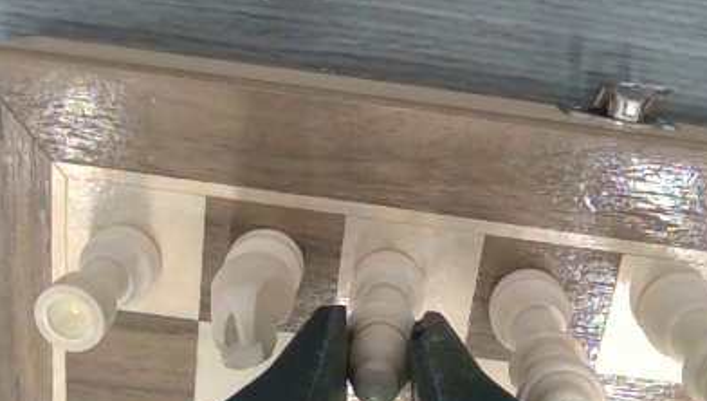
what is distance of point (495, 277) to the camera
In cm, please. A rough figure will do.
17

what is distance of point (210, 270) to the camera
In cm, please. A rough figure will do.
18

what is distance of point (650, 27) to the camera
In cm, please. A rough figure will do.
18

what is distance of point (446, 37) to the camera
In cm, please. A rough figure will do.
18

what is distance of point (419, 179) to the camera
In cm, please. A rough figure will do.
17

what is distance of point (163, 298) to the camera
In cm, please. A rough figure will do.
18

